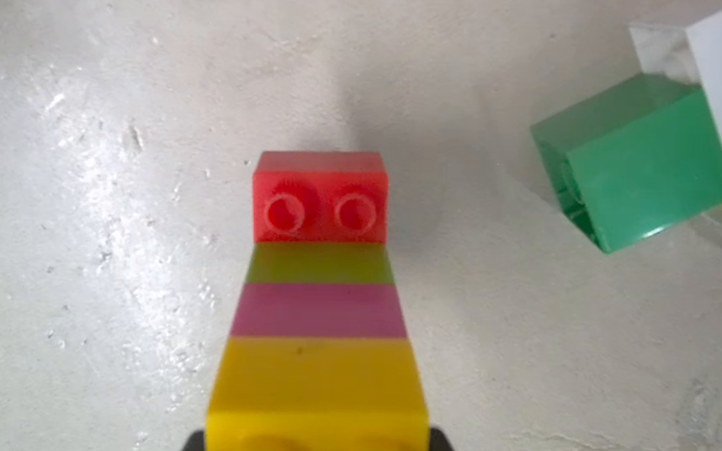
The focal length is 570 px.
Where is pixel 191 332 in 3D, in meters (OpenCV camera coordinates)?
(-0.063, 0.036, 0.212)

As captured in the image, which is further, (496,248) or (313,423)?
(496,248)

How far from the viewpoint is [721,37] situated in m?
0.151

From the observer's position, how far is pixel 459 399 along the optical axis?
22.6cm

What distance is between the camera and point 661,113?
15.8 cm

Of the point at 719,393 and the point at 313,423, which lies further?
the point at 719,393

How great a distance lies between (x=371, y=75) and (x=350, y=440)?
0.124 m

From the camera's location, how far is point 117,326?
210 mm

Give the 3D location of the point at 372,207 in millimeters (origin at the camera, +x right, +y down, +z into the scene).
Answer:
(2, -5, 132)

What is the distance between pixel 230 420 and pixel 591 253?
16.1 centimetres

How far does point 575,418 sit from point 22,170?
0.218 m

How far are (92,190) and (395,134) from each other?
10.6 cm

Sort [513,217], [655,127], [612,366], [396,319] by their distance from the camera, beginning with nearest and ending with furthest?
[396,319], [655,127], [513,217], [612,366]

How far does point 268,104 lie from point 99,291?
0.090 meters

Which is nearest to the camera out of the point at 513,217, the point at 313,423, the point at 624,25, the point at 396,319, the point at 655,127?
the point at 313,423

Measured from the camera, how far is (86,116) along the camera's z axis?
7.17 inches

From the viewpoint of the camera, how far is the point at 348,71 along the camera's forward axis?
0.595 feet

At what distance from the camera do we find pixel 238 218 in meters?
0.198

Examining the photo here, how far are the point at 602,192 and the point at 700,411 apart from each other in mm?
114

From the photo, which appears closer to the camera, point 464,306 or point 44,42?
point 44,42

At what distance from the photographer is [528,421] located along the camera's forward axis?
0.757ft

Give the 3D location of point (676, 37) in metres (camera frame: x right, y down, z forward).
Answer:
(0.086, -0.049, 0.158)

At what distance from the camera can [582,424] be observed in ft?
0.761
